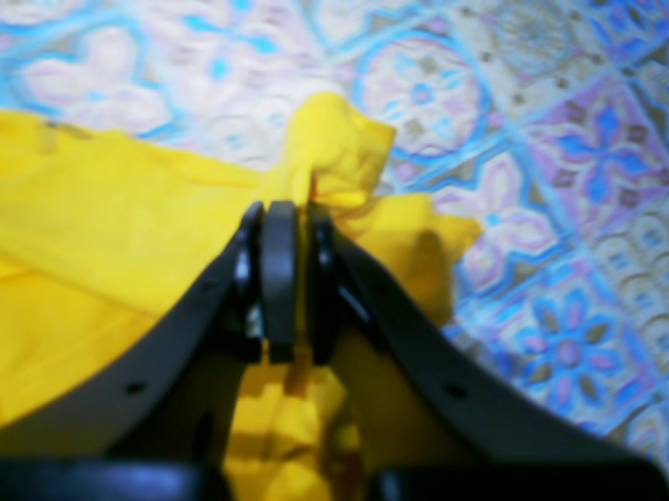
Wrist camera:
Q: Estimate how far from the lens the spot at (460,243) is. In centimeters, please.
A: About 23.5 cm from the camera.
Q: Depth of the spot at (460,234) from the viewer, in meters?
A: I'd estimate 0.235 m.
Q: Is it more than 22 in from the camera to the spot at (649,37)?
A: nope
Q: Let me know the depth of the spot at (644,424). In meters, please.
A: Maybe 0.248 m.
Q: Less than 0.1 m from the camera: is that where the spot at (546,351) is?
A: nope
